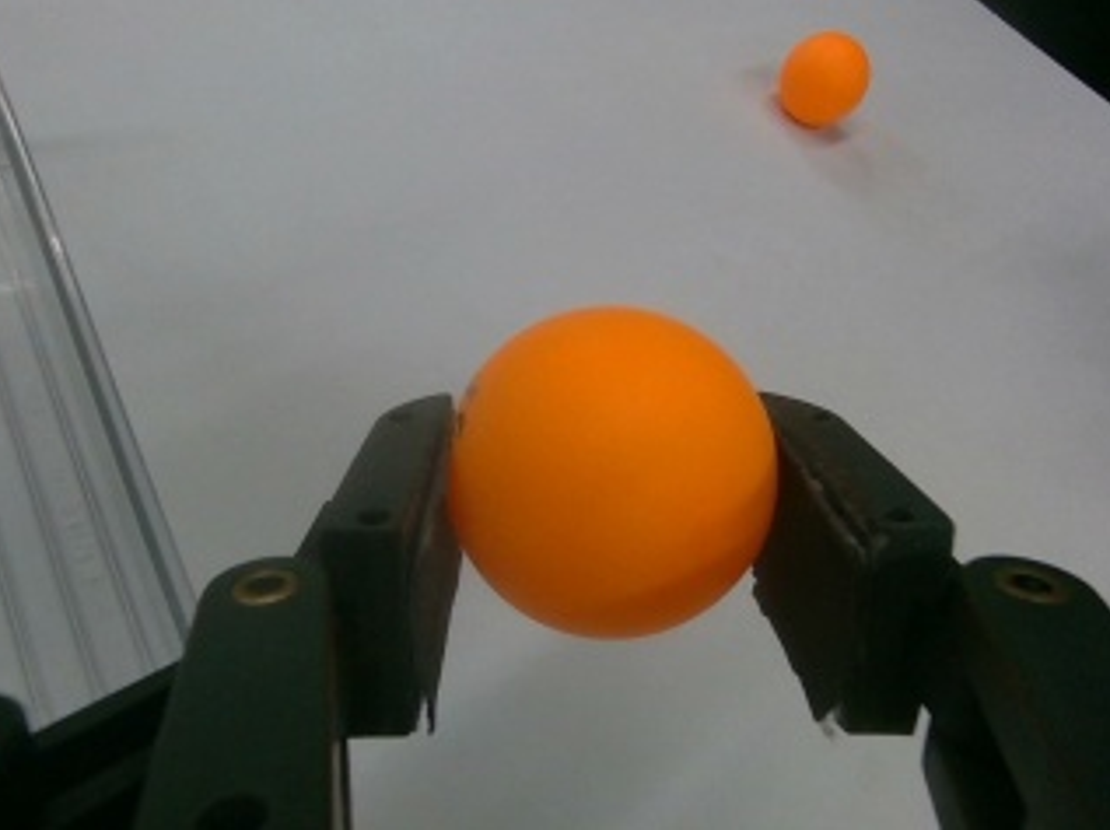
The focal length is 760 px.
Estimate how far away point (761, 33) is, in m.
0.403
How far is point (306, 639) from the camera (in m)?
0.063
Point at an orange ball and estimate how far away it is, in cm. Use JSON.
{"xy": [824, 71], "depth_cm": 33.8}
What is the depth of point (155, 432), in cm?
19.2
